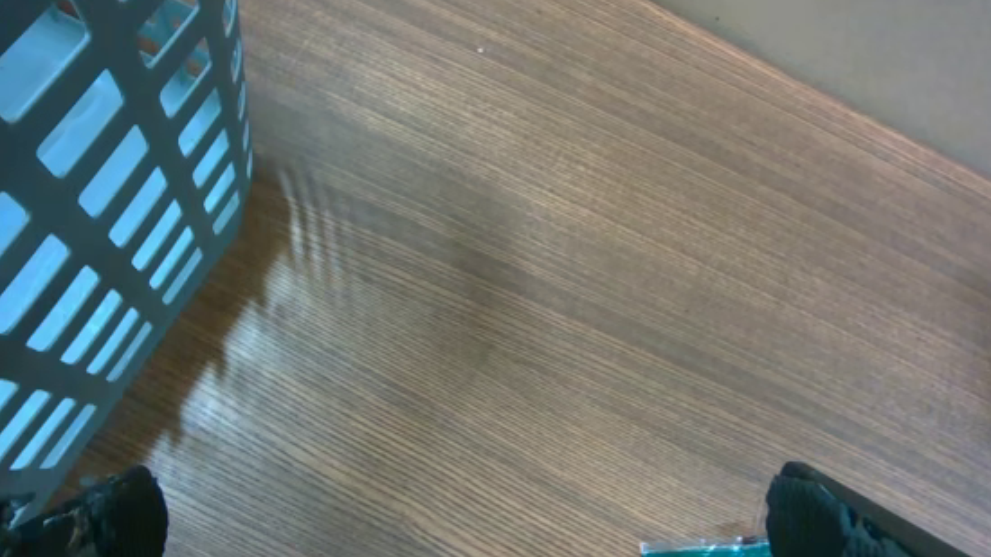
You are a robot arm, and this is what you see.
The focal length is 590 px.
the grey plastic lattice basket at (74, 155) side relative to gripper (left/right)	Left
viewer distance to the grey plastic lattice basket	145 millimeters
